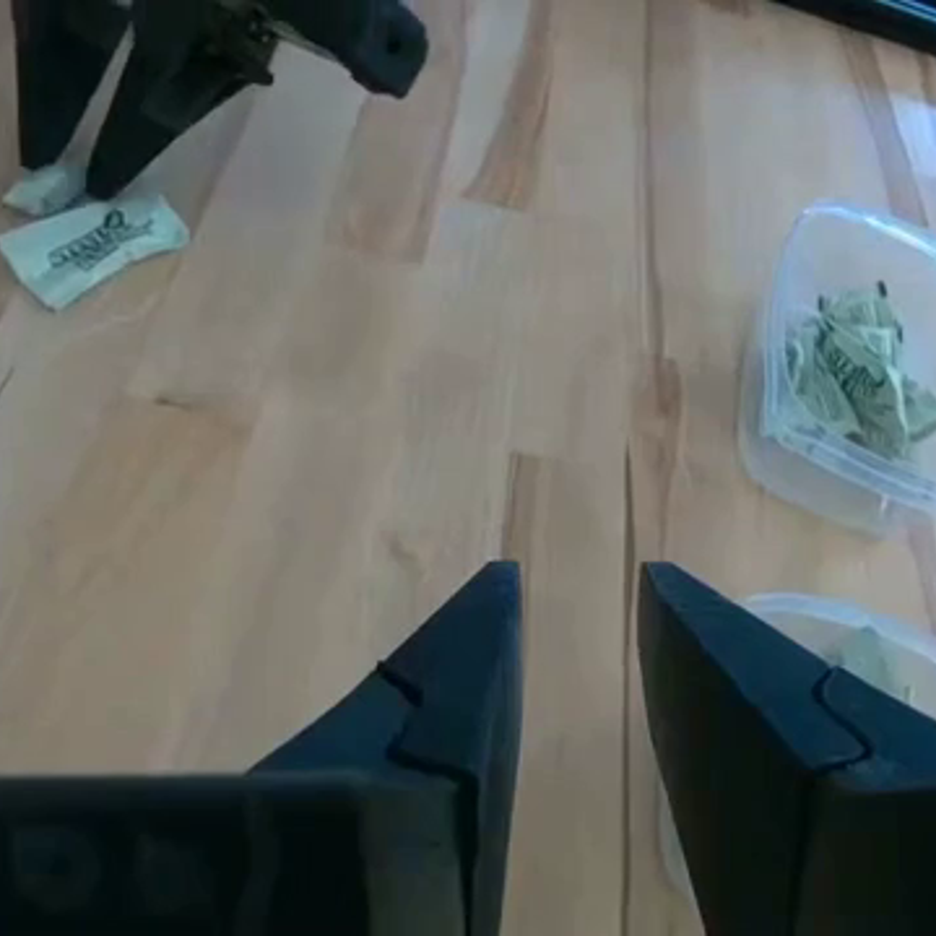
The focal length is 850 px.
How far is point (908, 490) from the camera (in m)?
0.286
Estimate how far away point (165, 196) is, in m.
0.324
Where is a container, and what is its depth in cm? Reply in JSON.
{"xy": [854, 248], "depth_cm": 36.3}
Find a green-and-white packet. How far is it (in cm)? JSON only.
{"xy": [81, 245], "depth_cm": 29.5}
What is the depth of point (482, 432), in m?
0.303
